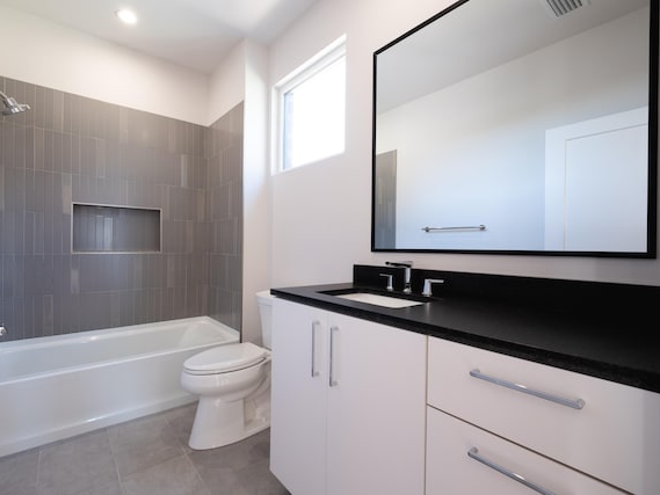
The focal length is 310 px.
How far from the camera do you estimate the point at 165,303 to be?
2812 mm

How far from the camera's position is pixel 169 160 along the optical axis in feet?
9.32

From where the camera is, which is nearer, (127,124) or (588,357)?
(588,357)

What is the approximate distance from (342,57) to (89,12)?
6.10ft

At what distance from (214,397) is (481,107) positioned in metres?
2.03

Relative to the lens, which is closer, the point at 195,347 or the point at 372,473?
the point at 372,473

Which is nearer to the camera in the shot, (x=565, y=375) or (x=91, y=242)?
(x=565, y=375)

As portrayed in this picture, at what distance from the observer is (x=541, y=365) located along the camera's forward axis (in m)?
0.64

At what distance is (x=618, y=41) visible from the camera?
3.18 ft

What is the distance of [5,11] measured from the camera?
6.86 ft

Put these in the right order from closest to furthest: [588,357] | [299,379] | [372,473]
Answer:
[588,357] < [372,473] < [299,379]

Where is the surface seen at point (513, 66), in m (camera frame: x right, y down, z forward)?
(0.71, -0.71, 1.23)

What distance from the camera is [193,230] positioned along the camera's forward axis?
2.98 metres

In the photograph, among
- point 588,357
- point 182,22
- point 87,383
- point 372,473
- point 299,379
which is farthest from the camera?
point 182,22

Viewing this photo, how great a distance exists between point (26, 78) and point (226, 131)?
1412 millimetres

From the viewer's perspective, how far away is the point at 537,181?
1.14m

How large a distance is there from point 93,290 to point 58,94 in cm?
153

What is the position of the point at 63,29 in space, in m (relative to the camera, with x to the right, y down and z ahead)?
(-2.04, -1.67, 2.31)

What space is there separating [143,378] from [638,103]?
2821mm

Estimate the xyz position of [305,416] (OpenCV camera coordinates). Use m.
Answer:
(-0.10, 0.67, 1.23)

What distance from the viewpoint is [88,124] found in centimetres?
243

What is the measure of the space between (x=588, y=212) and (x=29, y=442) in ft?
9.49

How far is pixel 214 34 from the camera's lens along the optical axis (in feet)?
7.89
